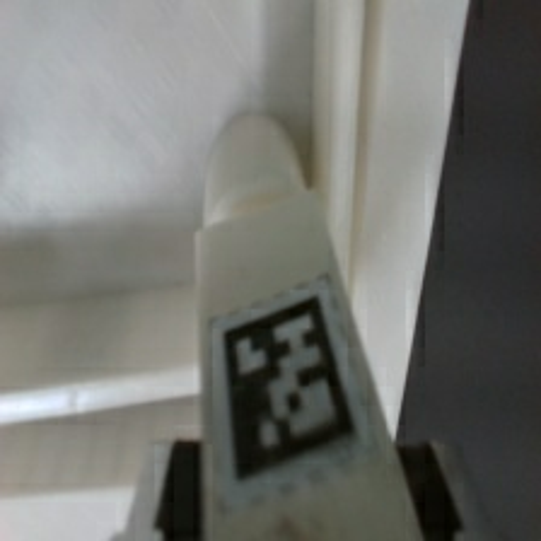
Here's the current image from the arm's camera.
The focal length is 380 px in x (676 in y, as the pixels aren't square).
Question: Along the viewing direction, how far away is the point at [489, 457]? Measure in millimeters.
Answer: 196

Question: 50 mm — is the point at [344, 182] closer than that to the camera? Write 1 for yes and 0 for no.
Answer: 0

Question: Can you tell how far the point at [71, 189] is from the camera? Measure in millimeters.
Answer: 124

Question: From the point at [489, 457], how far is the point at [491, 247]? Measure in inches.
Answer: 3.0

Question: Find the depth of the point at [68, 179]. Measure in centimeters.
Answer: 12.3

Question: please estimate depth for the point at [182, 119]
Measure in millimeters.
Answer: 120

